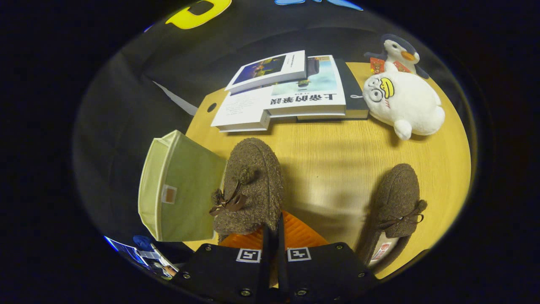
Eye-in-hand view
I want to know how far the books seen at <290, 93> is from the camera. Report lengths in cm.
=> 26.9 cm.
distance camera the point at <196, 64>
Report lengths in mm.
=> Its depth is about 446 mm.
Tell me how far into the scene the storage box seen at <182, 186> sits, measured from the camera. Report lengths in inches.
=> The storage box seen at <182, 186> sits about 8.9 in away.
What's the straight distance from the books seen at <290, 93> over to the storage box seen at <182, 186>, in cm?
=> ~31.8 cm
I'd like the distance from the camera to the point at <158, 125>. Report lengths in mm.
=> It's about 667 mm away.
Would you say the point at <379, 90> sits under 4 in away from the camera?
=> Nope
